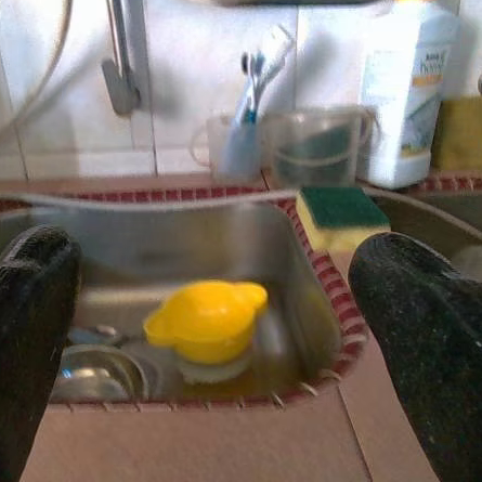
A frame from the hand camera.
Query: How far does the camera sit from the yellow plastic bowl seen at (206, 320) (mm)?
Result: 501 mm.
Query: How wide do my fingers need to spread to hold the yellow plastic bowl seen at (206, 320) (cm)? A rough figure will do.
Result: 12 cm.
